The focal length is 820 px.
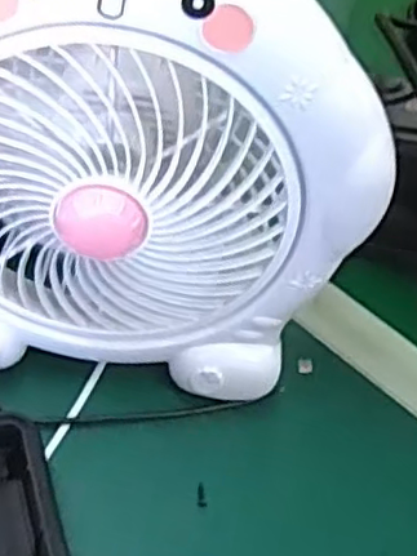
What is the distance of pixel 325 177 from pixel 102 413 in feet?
0.647

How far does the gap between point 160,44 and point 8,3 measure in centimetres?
6.0

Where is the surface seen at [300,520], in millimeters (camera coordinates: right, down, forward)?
(50, 133, 447)

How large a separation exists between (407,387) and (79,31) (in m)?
0.300

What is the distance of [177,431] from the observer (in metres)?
0.465

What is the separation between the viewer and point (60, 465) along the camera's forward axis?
443mm

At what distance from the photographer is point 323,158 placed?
0.353 meters

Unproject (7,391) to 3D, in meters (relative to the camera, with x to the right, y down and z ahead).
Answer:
(-0.116, 0.066, 0.463)

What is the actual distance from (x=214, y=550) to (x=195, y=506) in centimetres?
2.5

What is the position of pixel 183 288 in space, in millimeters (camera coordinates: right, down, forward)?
(-13, 5, 422)

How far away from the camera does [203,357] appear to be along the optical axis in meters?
0.453

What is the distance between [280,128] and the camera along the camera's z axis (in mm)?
346

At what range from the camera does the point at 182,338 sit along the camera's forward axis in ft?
1.456

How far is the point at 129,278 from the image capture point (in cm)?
41.7

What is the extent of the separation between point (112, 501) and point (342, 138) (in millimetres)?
227

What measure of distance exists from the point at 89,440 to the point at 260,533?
0.106 m

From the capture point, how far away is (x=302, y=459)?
1.533 feet

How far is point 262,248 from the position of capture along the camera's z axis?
1.313 ft
